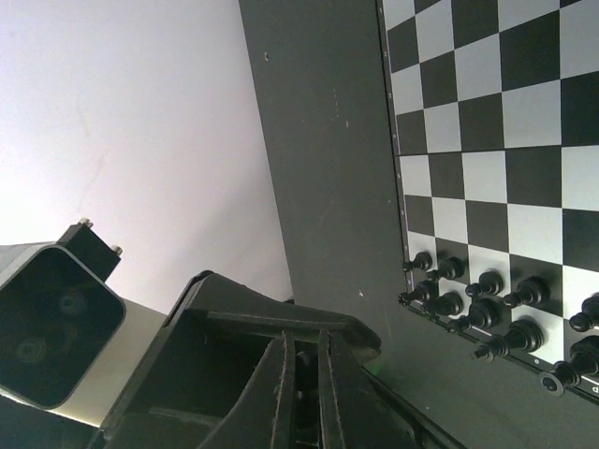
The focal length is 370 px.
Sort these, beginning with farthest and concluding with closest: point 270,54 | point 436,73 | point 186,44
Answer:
point 186,44, point 270,54, point 436,73

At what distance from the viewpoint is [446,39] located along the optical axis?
0.754 ft

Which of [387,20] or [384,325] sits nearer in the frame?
[387,20]

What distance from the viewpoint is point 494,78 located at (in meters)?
0.207

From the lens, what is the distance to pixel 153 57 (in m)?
0.624

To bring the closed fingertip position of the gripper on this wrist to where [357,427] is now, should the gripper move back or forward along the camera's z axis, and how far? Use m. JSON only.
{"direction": "back", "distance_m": 0.043}

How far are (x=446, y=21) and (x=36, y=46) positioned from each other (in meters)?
0.617

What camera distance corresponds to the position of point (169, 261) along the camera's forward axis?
26.39 inches

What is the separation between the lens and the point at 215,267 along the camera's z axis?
703 millimetres

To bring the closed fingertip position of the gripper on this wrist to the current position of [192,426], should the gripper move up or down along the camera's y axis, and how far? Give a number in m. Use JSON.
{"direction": "down", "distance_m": 0.026}

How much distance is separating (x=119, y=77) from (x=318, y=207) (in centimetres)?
41.0

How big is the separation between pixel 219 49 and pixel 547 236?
0.630 meters

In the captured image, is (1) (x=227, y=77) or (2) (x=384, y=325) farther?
(1) (x=227, y=77)

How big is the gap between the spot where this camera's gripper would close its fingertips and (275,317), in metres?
0.030

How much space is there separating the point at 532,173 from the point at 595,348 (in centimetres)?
9.6

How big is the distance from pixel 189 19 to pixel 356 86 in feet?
1.437

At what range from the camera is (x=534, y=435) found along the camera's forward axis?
0.841 feet

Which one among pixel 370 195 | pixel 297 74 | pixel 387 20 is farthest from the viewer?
pixel 297 74

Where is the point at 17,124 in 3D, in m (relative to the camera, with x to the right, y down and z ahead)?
(-0.433, -0.157, 0.563)

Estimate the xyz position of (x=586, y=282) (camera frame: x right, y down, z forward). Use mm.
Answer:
(150, 29, 187)

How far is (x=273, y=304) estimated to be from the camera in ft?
0.428

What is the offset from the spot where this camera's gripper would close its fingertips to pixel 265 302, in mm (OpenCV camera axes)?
(-14, -5, 37)

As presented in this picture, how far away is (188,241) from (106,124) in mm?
242

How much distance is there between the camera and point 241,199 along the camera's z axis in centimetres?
70.7

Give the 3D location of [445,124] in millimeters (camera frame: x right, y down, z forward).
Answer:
(102, -68, 247)

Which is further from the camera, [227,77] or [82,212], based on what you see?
[227,77]

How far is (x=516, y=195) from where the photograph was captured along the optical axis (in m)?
0.211
